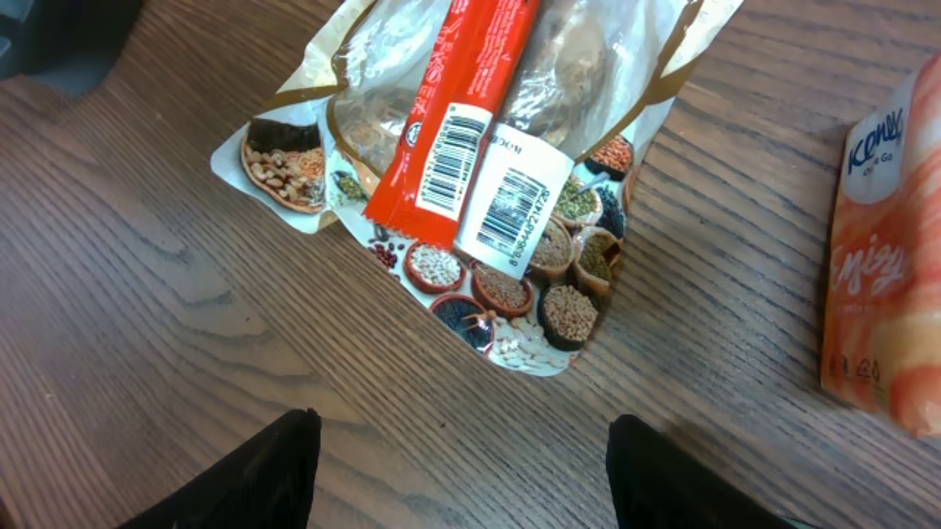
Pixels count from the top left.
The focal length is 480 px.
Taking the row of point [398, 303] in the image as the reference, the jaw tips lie below it.
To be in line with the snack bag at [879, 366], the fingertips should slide 85 millimetres right.
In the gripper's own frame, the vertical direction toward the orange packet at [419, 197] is up.
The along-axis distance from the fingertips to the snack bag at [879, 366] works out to 8 millimetres.
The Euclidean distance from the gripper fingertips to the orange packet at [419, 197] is 75 millimetres.
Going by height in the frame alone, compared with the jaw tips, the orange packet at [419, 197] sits higher.
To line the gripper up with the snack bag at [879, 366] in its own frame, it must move 12 millimetres up.
